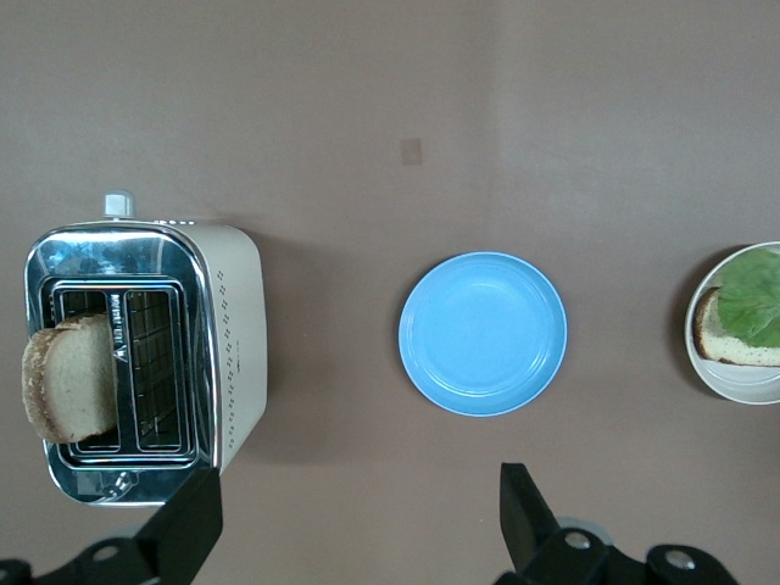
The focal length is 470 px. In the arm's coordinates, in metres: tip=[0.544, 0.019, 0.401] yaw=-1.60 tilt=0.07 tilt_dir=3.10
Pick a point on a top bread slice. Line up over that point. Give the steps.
Top bread slice: pixel (68, 377)
Spot straight below the gripper: (385, 295)
Error right in the image ≈ -0.246 m
Error up in the image ≈ -0.027 m
Image right, in the arm's axes = (cos(yaw), sin(yaw)) = (cos(-1.60), sin(-1.60)) = (-0.029, -1.000)
Image up, in the arm's axes = (-sin(yaw), cos(yaw)) = (1.000, -0.029)
Move = error right * image right + error up * image up = -0.246 * (-0.029, -1.000) + (-0.027) * (1.000, -0.029) = (-0.020, 0.247) m
Target = tip + move = (0.544, 0.019) + (-0.020, 0.247) = (0.524, 0.266) m
Distance to move = sqrt((-0.020)^2 + 0.247^2) = 0.248 m
Lined up already (within 0.02 m)? 0.248 >= 0.02, so no
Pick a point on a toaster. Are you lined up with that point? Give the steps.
Toaster: pixel (177, 285)
Spot straight below the gripper: (385, 295)
Error right in the image ≈ -0.164 m
Error up in the image ≈ 0.040 m
Image right, in the arm's axes = (cos(yaw), sin(yaw)) = (cos(-1.60), sin(-1.60)) = (-0.029, -1.000)
Image up, in the arm's axes = (-sin(yaw), cos(yaw)) = (1.000, -0.029)
Move = error right * image right + error up * image up = -0.164 * (-0.029, -1.000) + 0.040 * (1.000, -0.029) = (0.045, 0.163) m
Target = tip + move = (0.544, 0.019) + (0.045, 0.163) = (0.589, 0.182) m
Distance to move = sqrt(0.045^2 + 0.163^2) = 0.169 m
Lined up (within 0.02 m)? 0.169 >= 0.02, so no
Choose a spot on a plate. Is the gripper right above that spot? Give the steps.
Plate: pixel (483, 317)
Spot straight below the gripper: (385, 295)
Error right in the image ≈ 0.117 m
Error up in the image ≈ -0.029 m
Image right, in the arm's axes = (cos(yaw), sin(yaw)) = (cos(-1.60), sin(-1.60)) = (-0.029, -1.000)
Image up, in the arm's axes = (-sin(yaw), cos(yaw)) = (1.000, -0.029)
Move = error right * image right + error up * image up = 0.117 * (-0.029, -1.000) + (-0.029) * (1.000, -0.029) = (-0.032, -0.116) m
Target = tip + move = (0.544, 0.019) + (-0.032, -0.116) = (0.512, -0.097) m
Distance to move = sqrt((-0.032)^2 + (-0.116)^2) = 0.120 m
Lined up (within 0.02 m)? 0.120 >= 0.02, so no
